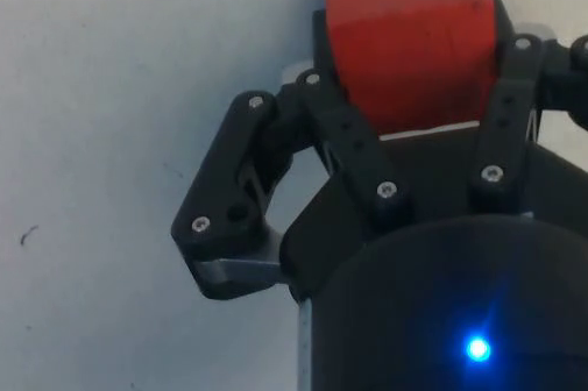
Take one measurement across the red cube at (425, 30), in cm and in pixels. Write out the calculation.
True span ≈ 4.7 cm
Edge pixels: (330, 47), (495, 18)
Apparent span = √((495 − 330)² + (47 − 18)²) = 168 px
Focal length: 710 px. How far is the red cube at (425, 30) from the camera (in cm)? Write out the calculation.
Depth = focal length × true span / apparent span = 710 × 4.7 / 168 = 19.9 cm
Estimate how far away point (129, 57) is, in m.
0.27
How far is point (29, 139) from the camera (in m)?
0.29
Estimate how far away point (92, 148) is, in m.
0.30
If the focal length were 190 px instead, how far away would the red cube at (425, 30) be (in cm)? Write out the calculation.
Depth = focal length × true span / apparent span = 190 × 4.7 / 168 = 5.3 cm
